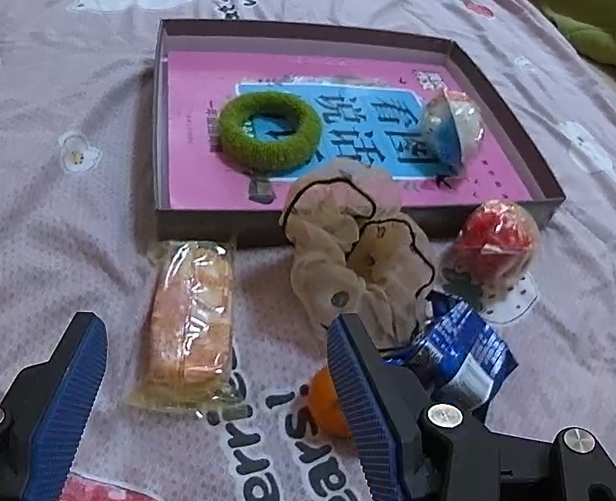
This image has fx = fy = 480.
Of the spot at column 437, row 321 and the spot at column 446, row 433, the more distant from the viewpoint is the spot at column 437, row 321.
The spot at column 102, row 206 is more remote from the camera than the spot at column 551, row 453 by 0.19 m.
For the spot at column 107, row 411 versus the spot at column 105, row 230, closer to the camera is the spot at column 107, row 411.
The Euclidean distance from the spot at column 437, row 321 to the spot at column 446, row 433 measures 0.16 m.
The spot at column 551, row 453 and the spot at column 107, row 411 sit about 0.19 m from each other.
